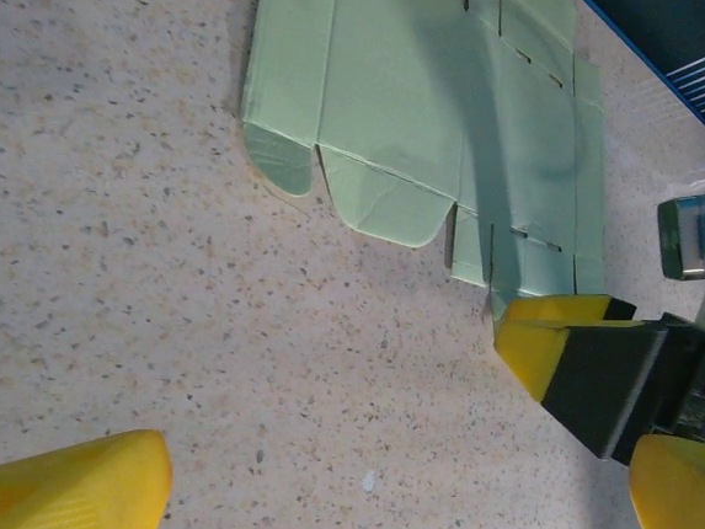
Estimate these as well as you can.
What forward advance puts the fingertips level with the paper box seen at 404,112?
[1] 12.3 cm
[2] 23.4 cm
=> 2
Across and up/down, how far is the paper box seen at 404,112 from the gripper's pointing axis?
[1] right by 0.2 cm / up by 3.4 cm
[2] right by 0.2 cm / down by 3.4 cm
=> 1
